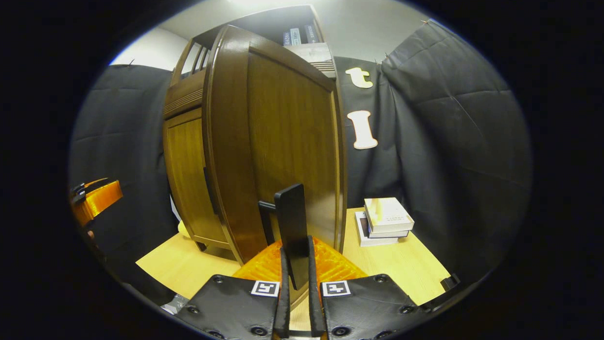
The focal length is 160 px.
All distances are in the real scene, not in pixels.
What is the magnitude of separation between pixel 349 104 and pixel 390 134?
40.5 centimetres

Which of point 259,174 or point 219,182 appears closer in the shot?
point 219,182

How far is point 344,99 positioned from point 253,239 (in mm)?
1191

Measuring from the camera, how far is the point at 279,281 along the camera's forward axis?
0.219ft

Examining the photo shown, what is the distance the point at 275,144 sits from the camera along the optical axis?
158 mm

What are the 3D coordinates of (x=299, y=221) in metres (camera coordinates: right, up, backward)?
(-0.002, -0.049, -0.125)

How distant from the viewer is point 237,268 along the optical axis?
1.440ft

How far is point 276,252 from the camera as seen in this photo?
106 millimetres

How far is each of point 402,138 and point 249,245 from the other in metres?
1.17

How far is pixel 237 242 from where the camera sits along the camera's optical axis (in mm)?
117

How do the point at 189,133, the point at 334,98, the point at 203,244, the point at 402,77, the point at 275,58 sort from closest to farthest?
1. the point at 275,58
2. the point at 334,98
3. the point at 189,133
4. the point at 203,244
5. the point at 402,77

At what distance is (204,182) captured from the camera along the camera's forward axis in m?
0.40

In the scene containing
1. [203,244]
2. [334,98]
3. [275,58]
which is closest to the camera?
[275,58]

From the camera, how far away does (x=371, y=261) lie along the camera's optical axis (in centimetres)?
43.7

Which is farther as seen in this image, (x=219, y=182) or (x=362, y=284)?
(x=219, y=182)

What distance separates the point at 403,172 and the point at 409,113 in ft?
1.59

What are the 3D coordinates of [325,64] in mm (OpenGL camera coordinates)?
(57, 287, -294)

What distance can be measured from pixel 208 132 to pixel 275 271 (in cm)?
11.7

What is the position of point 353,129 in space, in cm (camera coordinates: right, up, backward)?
(36.7, 32.8, -104.7)

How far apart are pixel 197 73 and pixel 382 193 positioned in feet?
4.38

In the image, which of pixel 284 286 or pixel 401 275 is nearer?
pixel 284 286

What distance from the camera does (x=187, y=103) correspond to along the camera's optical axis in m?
0.35

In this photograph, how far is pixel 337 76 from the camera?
0.30 metres
